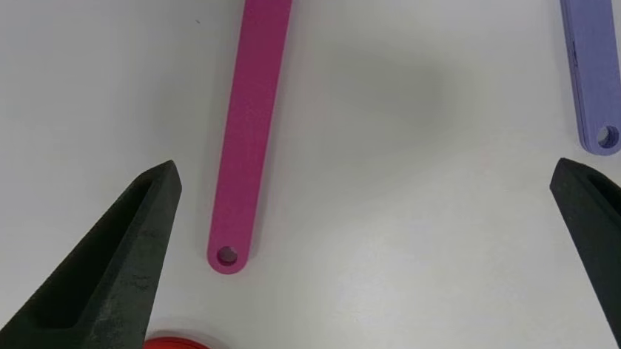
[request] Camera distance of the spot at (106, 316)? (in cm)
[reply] 8.0 centimetres
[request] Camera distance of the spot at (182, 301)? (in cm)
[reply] 21.7 centimetres
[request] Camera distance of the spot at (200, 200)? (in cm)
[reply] 21.2 centimetres
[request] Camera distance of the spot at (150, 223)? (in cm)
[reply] 10.3 centimetres
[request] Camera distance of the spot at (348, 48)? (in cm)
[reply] 20.5 centimetres
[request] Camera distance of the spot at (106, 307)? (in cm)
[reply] 7.9 centimetres
